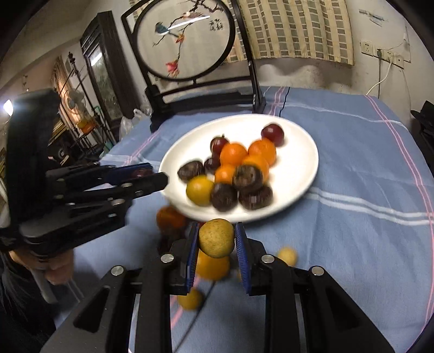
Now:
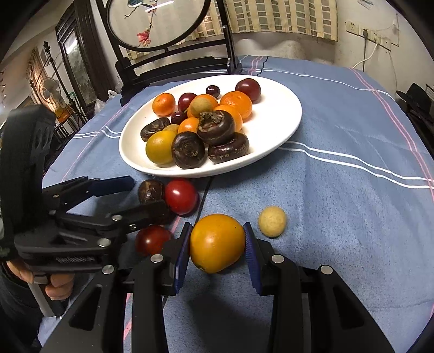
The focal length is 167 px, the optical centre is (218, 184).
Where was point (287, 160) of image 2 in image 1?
[303, 206]
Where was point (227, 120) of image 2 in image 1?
[257, 175]
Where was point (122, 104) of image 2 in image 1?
[152, 131]
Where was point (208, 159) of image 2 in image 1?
[239, 204]
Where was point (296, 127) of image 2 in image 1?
[311, 179]
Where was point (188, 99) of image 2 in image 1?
[220, 143]
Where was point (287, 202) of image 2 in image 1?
[299, 241]
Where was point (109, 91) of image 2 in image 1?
[135, 110]
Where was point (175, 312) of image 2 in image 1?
[207, 322]
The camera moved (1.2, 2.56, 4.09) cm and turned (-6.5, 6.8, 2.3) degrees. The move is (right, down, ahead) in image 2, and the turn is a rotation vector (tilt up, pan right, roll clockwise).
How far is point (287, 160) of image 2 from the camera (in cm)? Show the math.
In image 1: (303, 206)
Lens distortion: too large to triangulate
Depth by eye ≈ 16.7 cm
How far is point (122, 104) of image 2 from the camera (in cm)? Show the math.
In image 1: (152, 131)
Lens distortion: too large to triangulate
Depth by eye ≈ 41.2 cm
